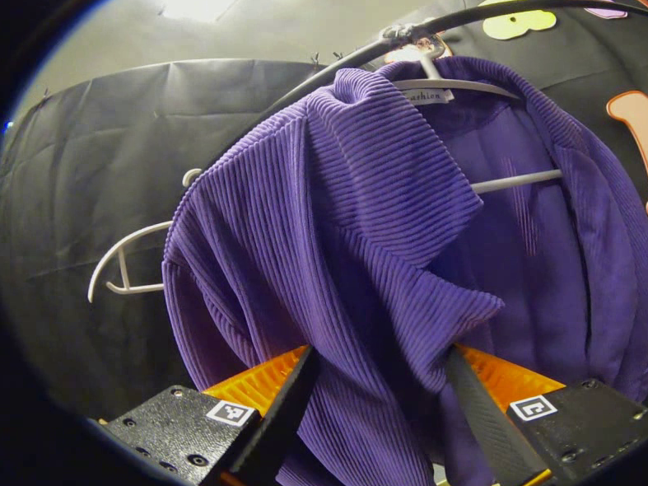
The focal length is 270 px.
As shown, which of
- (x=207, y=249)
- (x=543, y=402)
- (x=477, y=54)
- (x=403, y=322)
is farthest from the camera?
(x=477, y=54)

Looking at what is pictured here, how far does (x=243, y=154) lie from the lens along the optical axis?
0.411 ft

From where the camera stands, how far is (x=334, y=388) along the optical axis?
0.12m

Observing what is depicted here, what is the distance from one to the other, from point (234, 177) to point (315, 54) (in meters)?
1.22

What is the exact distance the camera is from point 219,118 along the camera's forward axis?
0.64 meters

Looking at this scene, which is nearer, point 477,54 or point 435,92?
point 435,92

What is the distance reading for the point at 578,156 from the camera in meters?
0.10

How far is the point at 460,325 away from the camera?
0.09 m

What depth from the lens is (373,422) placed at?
0.11 metres

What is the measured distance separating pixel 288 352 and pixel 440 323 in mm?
78

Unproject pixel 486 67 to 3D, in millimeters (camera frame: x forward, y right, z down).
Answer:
(122, 108, -144)

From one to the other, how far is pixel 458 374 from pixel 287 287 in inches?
3.64

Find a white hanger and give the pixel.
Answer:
(510,180)

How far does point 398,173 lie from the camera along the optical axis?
0.301 feet

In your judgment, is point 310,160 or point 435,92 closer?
point 310,160

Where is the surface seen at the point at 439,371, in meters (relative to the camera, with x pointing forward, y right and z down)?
(0.109, 0.054, 0.075)

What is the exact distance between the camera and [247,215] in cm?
12.4

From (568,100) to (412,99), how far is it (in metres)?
0.49
